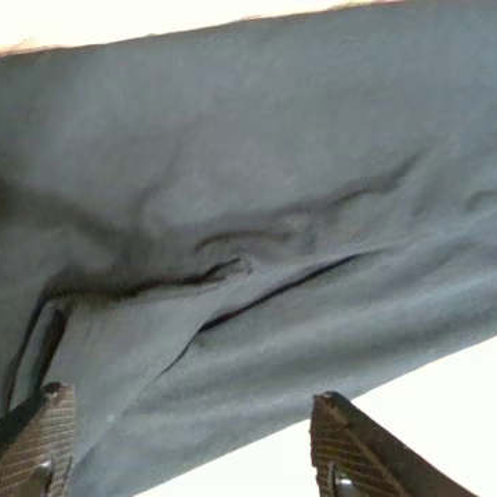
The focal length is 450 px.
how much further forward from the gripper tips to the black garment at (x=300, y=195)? About 0.146 meters
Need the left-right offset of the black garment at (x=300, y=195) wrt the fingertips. 0.053 meters right
